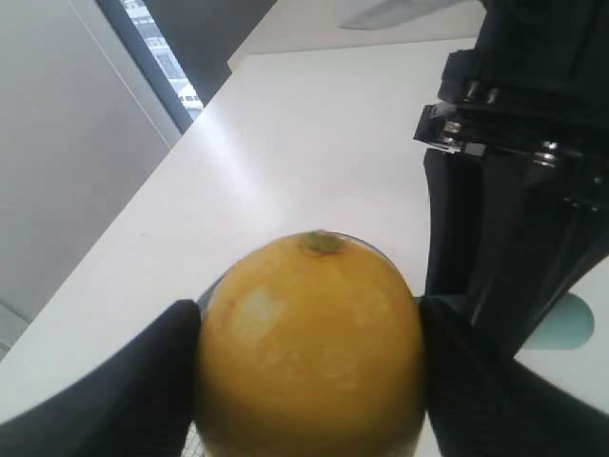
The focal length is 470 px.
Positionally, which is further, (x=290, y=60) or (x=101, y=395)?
(x=290, y=60)

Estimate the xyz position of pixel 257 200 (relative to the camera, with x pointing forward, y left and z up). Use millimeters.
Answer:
(600, 58, 9)

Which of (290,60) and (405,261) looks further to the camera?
(290,60)

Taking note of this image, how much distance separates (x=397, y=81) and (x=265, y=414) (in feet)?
2.144

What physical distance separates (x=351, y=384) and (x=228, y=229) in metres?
0.502

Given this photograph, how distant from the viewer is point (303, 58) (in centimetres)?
85.3

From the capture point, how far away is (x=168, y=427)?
0.096 m

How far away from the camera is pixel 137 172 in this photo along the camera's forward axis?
1101 mm

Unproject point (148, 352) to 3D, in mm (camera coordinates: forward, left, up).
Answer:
(90, 29, -28)

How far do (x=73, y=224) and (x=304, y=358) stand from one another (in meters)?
1.012

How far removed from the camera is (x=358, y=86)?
71.1 centimetres

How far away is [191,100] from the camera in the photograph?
45.53 inches

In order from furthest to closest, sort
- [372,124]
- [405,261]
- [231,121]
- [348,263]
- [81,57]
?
[81,57], [231,121], [372,124], [405,261], [348,263]

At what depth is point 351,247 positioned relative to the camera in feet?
0.335

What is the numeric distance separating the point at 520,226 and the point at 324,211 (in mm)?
423

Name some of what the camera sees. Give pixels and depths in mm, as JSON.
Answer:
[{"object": "lemon", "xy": [309, 347], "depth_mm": 86}]

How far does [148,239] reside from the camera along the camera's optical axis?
0.624m

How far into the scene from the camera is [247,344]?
8.8 centimetres
